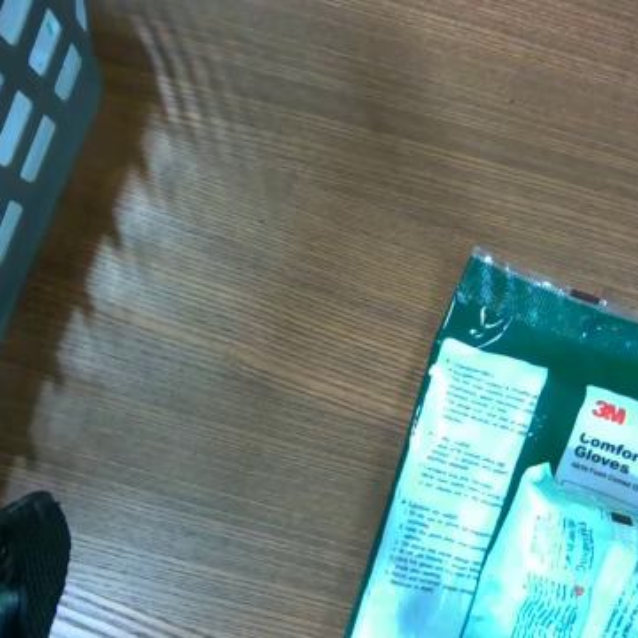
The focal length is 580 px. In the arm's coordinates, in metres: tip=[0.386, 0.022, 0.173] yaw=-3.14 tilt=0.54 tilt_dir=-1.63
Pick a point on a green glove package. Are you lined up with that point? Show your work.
Green glove package: pixel (557, 426)
Going straight down, the gripper lands at: (352, 422)
Gap right in the picture ~ 0.097 m
Gap up in the picture ~ 0.000 m
Picture right, in the arm's axes = (cos(yaw), sin(yaw)) = (cos(-3.14), sin(-3.14)) = (-1.000, -0.002)
Picture up, in the arm's axes = (-sin(yaw), cos(yaw)) = (0.002, -1.000)
Move = gap right * picture right + gap up * picture up = 0.097 * (-1.000, -0.002) + 0.000 * (0.002, -1.000) = (-0.097, 0.000) m
Goal = tip + move = (0.386, 0.022) + (-0.097, 0.000) = (0.289, 0.022) m
Distance to move = sqrt((-0.097)**2 + 0.000**2) = 0.097 m
Lined up (within 0.02 m)? 0.097 >= 0.02, so no
